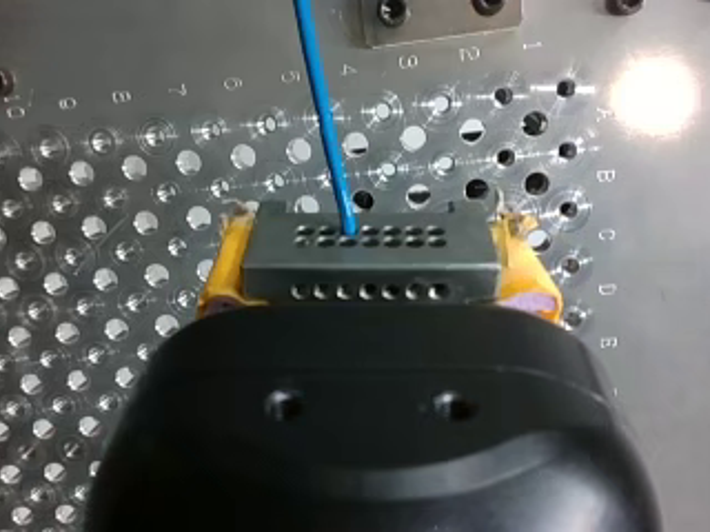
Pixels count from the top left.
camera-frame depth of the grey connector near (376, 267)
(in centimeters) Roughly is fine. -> 11
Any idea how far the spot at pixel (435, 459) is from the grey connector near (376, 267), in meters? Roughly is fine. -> 0.05
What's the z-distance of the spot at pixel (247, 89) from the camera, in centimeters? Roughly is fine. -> 23
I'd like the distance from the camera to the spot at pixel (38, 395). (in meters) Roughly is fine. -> 0.27
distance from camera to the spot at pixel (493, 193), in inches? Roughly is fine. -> 9
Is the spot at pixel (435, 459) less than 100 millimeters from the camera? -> Yes.
